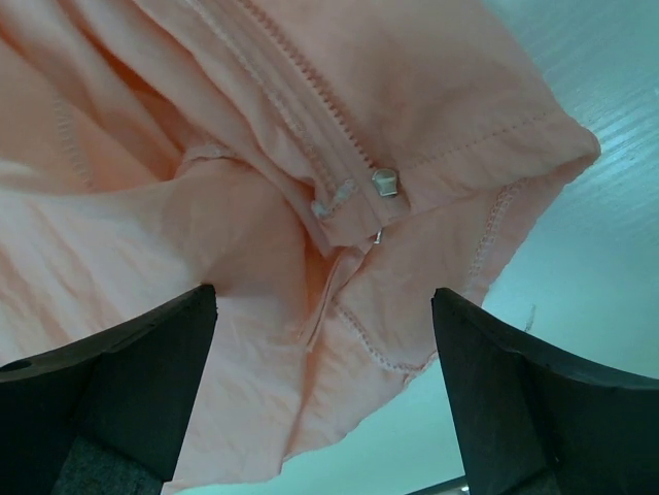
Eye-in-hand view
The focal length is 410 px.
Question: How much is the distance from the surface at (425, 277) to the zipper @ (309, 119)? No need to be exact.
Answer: roughly 7 cm

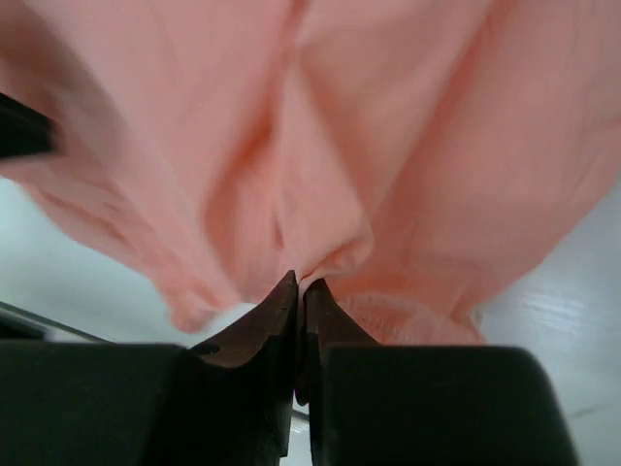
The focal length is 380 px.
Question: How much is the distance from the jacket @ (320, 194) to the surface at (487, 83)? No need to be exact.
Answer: roughly 10 cm

